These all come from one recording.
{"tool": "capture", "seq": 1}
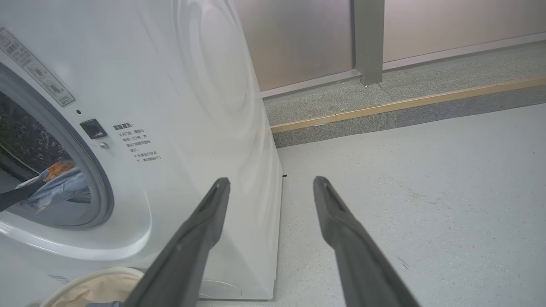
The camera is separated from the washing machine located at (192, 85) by 11 inches.
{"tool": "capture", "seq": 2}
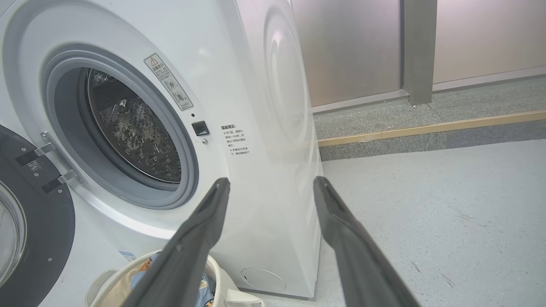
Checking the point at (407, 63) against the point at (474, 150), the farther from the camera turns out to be the point at (407, 63).
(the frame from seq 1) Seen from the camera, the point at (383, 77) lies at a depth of 41 inches.
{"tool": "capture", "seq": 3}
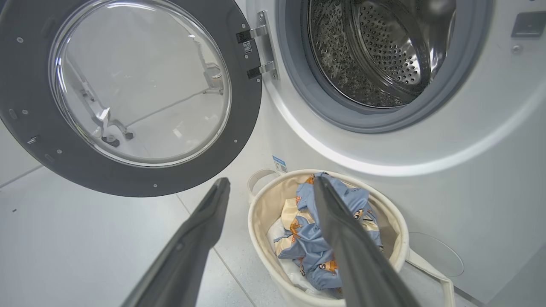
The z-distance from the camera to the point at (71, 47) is 13 inches.
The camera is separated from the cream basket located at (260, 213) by 19 inches.
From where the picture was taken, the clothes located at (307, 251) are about 15 inches away.
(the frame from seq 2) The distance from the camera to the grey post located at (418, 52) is 35 inches.
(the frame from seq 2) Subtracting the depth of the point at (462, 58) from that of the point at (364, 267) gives -35 inches.
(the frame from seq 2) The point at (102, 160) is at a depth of 20 inches.
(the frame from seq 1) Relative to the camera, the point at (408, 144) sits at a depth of 31 inches.
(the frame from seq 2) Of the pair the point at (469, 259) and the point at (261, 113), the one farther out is the point at (469, 259).
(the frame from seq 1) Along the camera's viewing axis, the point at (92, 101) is 8 inches out.
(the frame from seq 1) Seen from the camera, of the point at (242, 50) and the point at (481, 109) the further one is the point at (481, 109).
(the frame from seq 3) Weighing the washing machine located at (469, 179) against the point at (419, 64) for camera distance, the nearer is the washing machine located at (469, 179).
